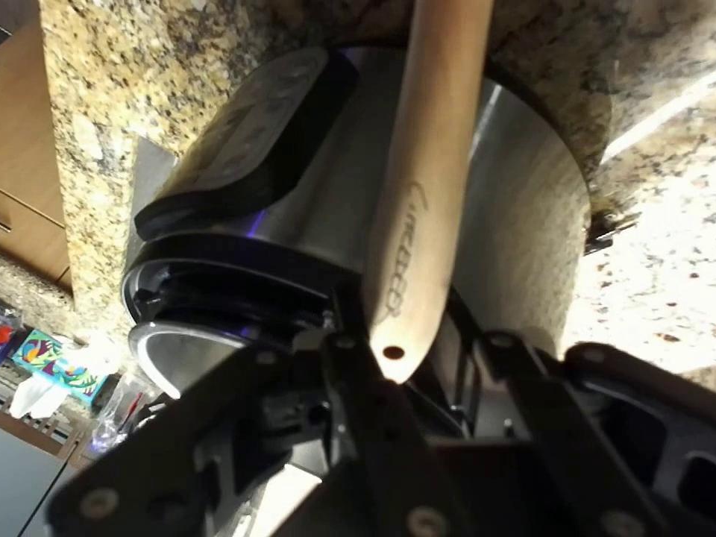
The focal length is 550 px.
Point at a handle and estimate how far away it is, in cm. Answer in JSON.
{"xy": [428, 171], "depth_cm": 14.4}
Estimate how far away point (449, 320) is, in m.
0.145
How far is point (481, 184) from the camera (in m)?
0.248
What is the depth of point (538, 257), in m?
0.257
